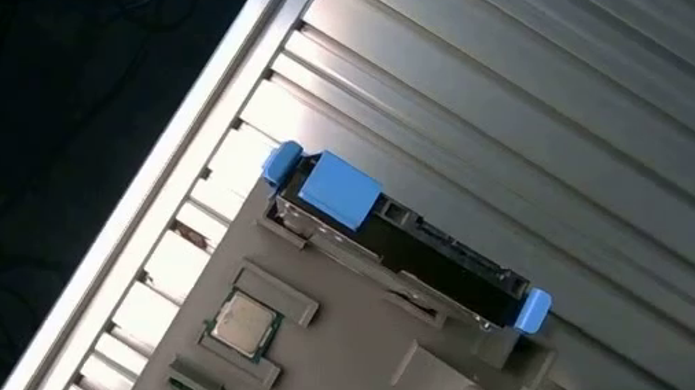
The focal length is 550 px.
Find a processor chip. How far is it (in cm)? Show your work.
Location: (243, 327)
Endpoints: (220, 310), (268, 339)
Size in the image = √((268 - 220)² + (339 - 310)²) = 56 px
Actual size ≈ 3.6 cm
Distance from the camera = focal length · actual size / size in the image = 550 · 3.6 / 56 = 35.4 cm
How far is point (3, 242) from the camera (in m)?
1.168
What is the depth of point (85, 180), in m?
1.175
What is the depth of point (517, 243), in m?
0.366
